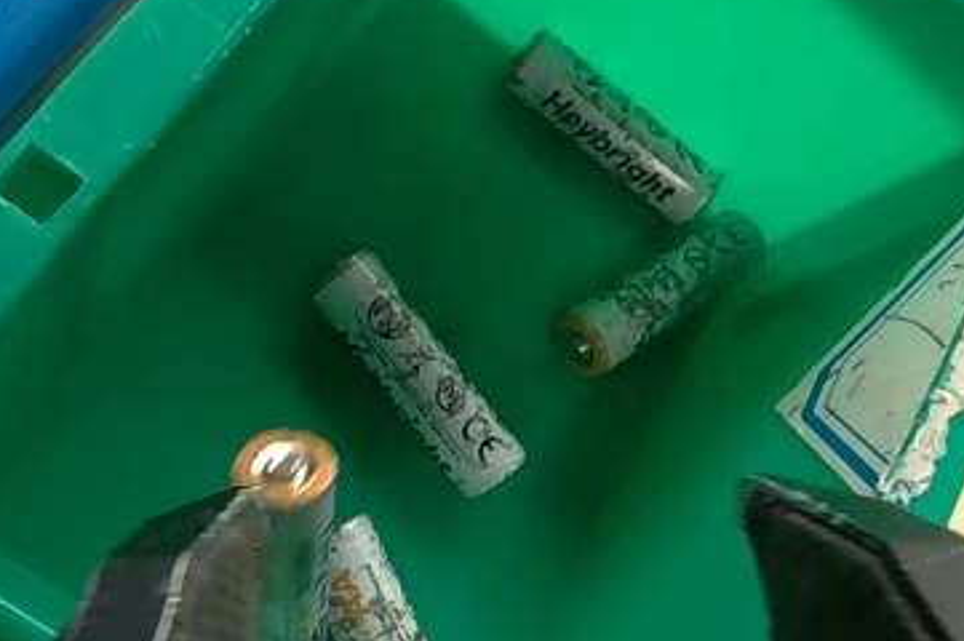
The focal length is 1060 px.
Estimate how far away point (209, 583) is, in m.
0.079
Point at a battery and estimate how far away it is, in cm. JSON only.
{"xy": [473, 444], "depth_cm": 18.9}
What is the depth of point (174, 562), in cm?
7.6
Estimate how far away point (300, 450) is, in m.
0.128
